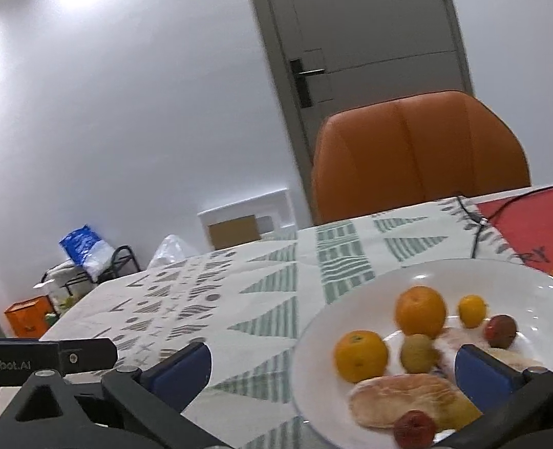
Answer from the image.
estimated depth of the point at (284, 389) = 0.277m
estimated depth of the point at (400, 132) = 0.805m
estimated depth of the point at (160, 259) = 1.770m
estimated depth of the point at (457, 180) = 0.778m
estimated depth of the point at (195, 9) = 1.593m
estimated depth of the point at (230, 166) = 1.816m
